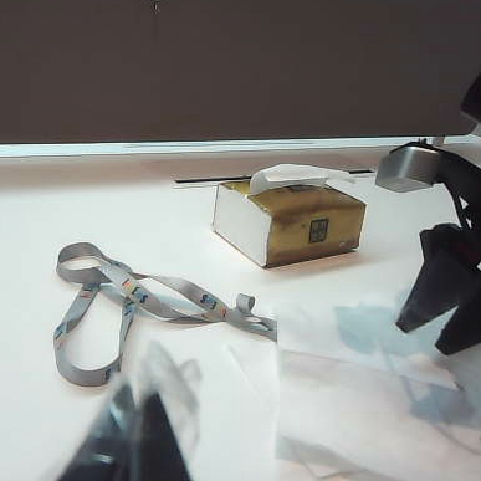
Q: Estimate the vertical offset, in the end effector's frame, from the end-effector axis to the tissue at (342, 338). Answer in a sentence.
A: The up/down offset of the tissue at (342, 338) from the tool axis, in the gripper frame, is 25.7 centimeters down.
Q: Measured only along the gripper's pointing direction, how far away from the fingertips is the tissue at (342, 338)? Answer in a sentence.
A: Depth-wise, along the approach, the tissue at (342, 338) lies in front of the fingers by 28.1 centimeters.
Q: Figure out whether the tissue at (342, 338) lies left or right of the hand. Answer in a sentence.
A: The tissue at (342, 338) is positioned to the gripper's right.
